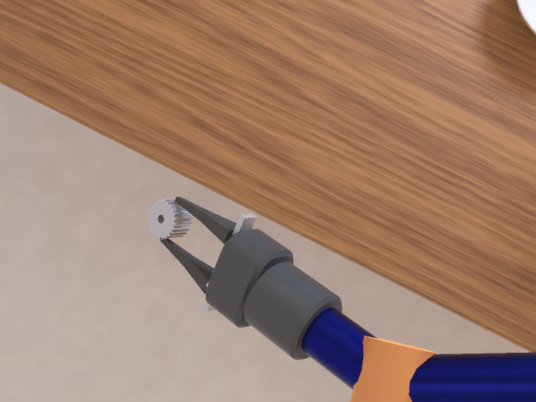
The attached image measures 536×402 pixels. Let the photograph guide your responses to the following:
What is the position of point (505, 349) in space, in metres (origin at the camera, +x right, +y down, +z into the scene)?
(0.460, 0.288, 1.566)

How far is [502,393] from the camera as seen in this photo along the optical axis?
1.741 ft

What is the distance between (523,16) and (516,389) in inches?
21.22

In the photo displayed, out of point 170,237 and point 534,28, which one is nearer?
point 170,237

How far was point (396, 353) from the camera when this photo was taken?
21.94 inches

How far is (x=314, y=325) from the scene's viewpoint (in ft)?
1.96

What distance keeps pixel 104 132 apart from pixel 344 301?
2.497ft

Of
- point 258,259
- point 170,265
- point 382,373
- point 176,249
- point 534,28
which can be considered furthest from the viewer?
point 170,265

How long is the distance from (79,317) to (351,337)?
3.529ft

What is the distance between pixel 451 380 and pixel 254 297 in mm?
160

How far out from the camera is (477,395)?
0.54 m

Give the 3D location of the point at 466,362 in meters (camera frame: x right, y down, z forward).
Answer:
(0.134, 0.109, 0.549)

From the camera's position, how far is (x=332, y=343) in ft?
1.93

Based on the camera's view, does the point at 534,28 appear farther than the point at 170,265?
No

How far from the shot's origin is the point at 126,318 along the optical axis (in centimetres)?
156.7

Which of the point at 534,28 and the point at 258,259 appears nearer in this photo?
the point at 258,259

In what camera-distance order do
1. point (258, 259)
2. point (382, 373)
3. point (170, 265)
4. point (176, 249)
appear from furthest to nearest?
1. point (170, 265)
2. point (176, 249)
3. point (258, 259)
4. point (382, 373)

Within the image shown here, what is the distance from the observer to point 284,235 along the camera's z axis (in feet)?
5.21

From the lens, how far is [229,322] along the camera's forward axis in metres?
1.57

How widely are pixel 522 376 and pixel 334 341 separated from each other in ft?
0.43

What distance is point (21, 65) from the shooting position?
0.96m

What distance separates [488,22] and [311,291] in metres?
0.51

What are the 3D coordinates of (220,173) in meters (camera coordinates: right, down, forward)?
(-0.055, -0.032, 0.947)
